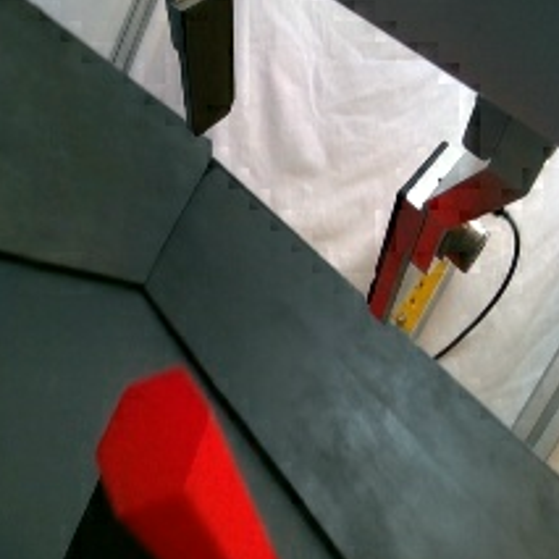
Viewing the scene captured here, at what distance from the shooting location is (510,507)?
1.274 ft

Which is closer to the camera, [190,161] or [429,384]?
[429,384]

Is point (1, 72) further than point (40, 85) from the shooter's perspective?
No

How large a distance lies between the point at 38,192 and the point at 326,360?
33.1 cm

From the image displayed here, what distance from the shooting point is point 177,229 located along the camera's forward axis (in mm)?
567

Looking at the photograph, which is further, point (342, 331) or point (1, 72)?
point (342, 331)

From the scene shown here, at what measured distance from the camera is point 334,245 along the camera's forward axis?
0.642 metres

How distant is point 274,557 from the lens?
21.9 centimetres

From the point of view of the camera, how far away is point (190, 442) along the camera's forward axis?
0.426 ft

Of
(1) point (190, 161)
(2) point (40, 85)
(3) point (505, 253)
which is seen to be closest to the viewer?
(2) point (40, 85)

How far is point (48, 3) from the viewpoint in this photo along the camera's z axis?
2.676ft

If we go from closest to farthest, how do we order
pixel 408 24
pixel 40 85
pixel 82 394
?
pixel 408 24
pixel 82 394
pixel 40 85

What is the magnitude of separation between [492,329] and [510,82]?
53.0 cm

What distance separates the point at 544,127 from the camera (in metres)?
0.069

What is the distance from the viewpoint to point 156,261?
537 mm

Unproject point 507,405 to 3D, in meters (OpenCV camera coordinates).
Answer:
(0.284, 0.118, 0.520)

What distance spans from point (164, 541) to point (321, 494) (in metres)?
0.274

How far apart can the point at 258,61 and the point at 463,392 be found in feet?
1.892

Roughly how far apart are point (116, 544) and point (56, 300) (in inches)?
9.88

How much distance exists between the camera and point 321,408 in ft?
1.418

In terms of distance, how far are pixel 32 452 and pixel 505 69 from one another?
27.9 centimetres

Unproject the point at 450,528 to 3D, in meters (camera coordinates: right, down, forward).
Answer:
(0.153, 0.169, 0.375)

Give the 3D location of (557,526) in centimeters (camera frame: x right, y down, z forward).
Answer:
(25.3, 16.8, 38.2)
